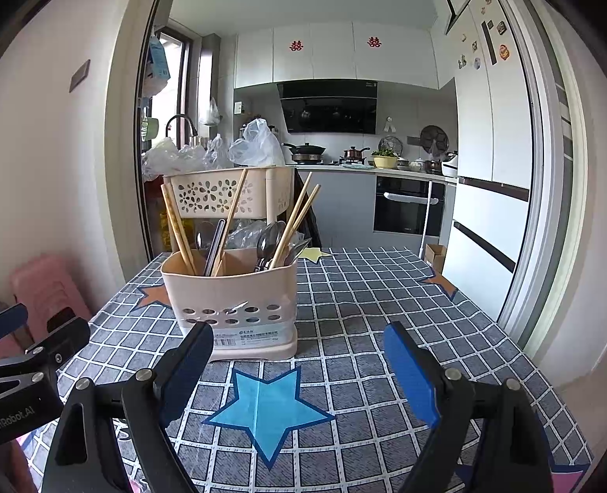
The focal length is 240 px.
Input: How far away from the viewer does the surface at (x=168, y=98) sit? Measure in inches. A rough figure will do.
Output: 63 in
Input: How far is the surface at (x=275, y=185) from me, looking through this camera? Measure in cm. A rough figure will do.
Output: 63 cm
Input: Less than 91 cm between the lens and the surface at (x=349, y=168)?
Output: nope
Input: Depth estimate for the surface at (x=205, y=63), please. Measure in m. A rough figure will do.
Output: 1.68 m
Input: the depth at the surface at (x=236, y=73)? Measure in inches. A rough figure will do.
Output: 71 in
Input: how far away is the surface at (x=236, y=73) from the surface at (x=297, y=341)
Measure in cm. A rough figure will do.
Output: 240 cm
